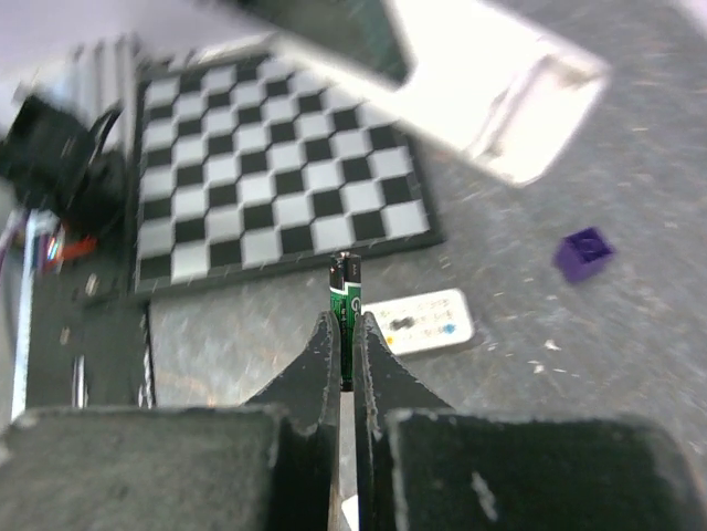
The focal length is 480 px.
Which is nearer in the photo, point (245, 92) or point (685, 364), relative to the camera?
point (685, 364)

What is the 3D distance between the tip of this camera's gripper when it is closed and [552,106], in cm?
12.0

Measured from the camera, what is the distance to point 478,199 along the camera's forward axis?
0.493 m

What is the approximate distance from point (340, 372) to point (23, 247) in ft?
1.806

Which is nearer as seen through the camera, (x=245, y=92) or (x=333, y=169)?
(x=333, y=169)

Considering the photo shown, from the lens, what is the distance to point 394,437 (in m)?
0.040

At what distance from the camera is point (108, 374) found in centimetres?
44.1

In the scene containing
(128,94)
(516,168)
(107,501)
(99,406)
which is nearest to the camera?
(107,501)

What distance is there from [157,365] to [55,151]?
0.208m

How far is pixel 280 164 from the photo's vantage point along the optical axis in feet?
1.682

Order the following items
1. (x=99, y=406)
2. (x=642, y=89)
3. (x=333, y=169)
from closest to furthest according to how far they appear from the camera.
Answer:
(x=99, y=406) < (x=333, y=169) < (x=642, y=89)

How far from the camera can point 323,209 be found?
48.0 centimetres

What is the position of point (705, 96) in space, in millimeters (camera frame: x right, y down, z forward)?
(394, -188, 529)

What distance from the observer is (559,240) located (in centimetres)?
46.2

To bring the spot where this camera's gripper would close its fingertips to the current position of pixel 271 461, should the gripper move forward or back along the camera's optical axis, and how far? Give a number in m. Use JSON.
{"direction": "back", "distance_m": 0.114}

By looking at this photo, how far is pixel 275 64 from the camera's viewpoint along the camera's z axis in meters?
0.589

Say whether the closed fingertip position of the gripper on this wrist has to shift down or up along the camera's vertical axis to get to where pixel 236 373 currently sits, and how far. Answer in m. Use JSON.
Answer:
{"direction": "down", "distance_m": 0.080}

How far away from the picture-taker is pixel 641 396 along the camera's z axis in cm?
38.9

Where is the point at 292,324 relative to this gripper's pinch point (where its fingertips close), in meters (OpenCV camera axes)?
(-0.056, 0.038, 0.299)

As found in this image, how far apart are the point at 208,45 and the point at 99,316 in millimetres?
415

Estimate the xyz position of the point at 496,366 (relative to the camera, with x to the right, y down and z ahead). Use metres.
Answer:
(0.124, 0.087, 0.412)

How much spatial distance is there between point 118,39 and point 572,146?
616mm

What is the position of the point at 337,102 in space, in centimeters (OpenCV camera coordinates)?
(-1.8, -18.7, 54.9)

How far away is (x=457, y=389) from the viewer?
1.332 feet

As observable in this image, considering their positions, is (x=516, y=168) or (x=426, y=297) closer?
(x=516, y=168)

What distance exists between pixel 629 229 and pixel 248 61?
47.8 centimetres

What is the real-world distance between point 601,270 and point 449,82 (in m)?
0.324
